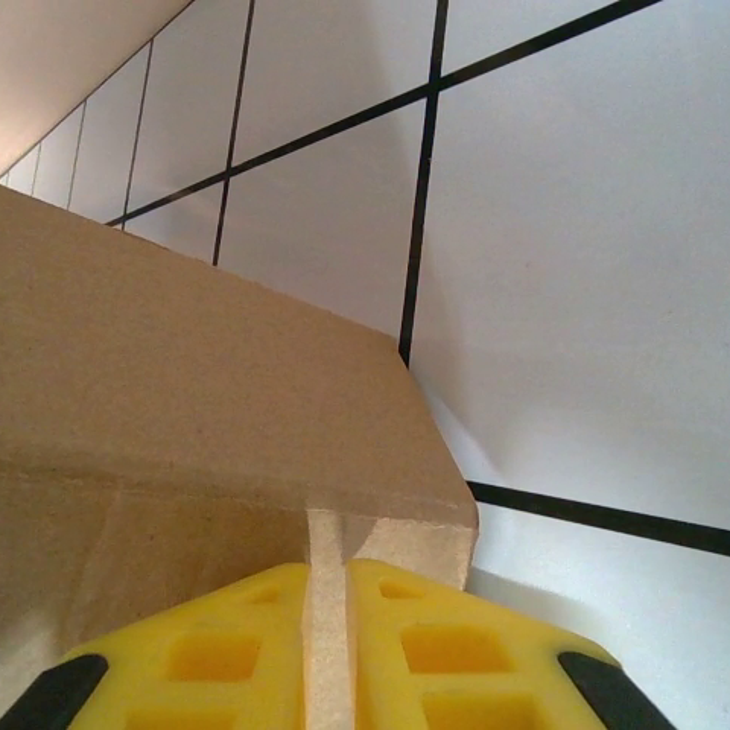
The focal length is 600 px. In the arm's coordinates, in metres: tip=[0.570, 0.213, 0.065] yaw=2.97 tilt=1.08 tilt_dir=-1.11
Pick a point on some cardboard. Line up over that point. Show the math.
Cardboard: at (90, 429)
Going straight down, the gripper lands at: (470, 586)
Error right in the image ≈ 0.000 m
Error up in the image ≈ 0.020 m
Image right, in the arm's axes = (cos(yaw), sin(yaw)) = (cos(2.97), sin(2.97)) = (-0.985, 0.171)
Image up, in the arm's axes = (-sin(yaw), cos(yaw)) = (-0.171, -0.985)
Move = error right × image right + error up × image up = 0.000 × (-0.985, 0.171) + 0.020 × (-0.171, -0.985) = (-0.003, -0.020) m
Target = tip + move = (0.570, 0.213) + (-0.003, -0.020) = (0.567, 0.193) m
Length of the move = √((-0.003)² + (-0.020)²) = 0.02022 m
Lined up before the move (within 0.02 m)? 0.02022 ≥ 0.02, so no
